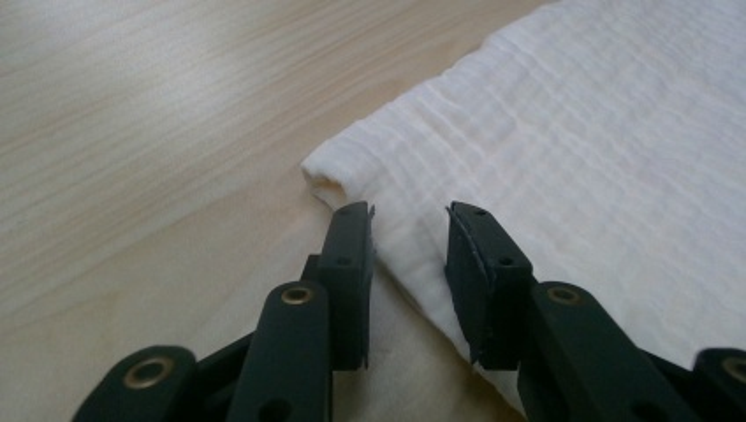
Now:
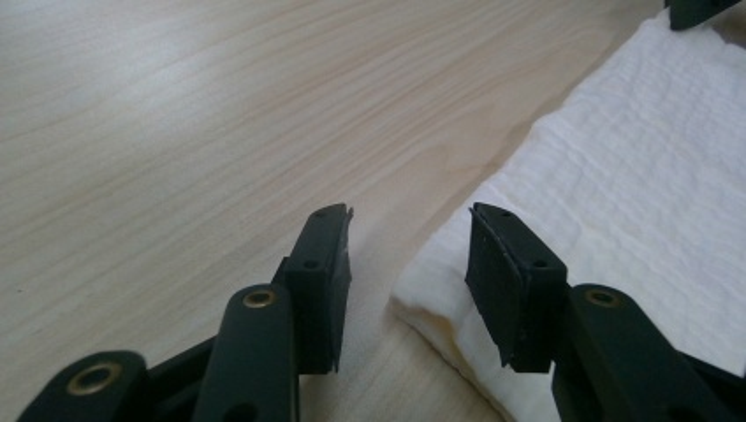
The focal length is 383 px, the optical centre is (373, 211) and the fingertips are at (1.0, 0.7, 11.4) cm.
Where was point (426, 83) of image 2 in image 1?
[383, 24]
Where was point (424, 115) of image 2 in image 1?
[378, 53]
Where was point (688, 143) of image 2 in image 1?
[665, 55]
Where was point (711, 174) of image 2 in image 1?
[689, 84]
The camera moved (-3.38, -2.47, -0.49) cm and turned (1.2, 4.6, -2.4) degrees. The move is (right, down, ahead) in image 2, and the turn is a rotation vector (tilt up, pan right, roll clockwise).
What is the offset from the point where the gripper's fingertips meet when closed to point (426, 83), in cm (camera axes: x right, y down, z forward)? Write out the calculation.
Match in image 1: (383, 24)
Lens distortion: small
Corrected for the turn = (383, 24) rotated by (-1.2, -4.6, 2.4) degrees = (360, 34)
Disparity in x = 360 - 426 = -66 px
Pixels from centre = 360 - 373 = -13 px
Depth = (focal length * move right - pixels from centre * move ahead) / disparity = (383 * (-3.38) - (-13) * (-0.49)) / (-66) = (-1294.54 - 6.37) / (-66) = -1300.91 / (-66) = 19.7 cm
Right of the camera = (x - centre x) * depth / focal length = (426 - 373) * 19.7 / 383 = 2.7 cm
Down from the camera = (y - centre y) * depth / focal length = (83 - 211) * 19.7 / 383 = -6.6 cm
From the fingertips = (right, down, depth) - fingertips = (2.7, -6.6, 19.7) - (1.0, 0.7, 11.4) = (1.7, -7.3, 8.3) cm
Between the fingers? no
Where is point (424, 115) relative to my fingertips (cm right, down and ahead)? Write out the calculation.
Match in image 1: (378, 53)
Lens distortion: small
Corrected for the turn = (378, 53) rotated by (-1.2, -4.6, 2.4) degrees = (354, 62)
Disparity in x = 354 - 424 = -70 px
Pixels from centre = 354 - 373 = -19 px
Depth = (focal length * move right - pixels from centre * move ahead) / disparity = (383 * (-3.38) - (-19) * (-0.49)) / (-70) = (-1294.54 - 9.31) / (-70) = -1303.85 / (-70) = 18.6 cm
Right of the camera = (x - centre x) * depth / focal length = (424 - 373) * 18.6 / 383 = 2.5 cm
Down from the camera = (y - centre y) * depth / focal length = (115 - 211) * 18.6 / 383 = -4.7 cm
From the fingertips = (right, down, depth) - fingertips = (2.5, -4.7, 18.6) - (1.0, 0.7, 11.4) = (1.5, -5.4, 7.2) cm
Between the fingers? no
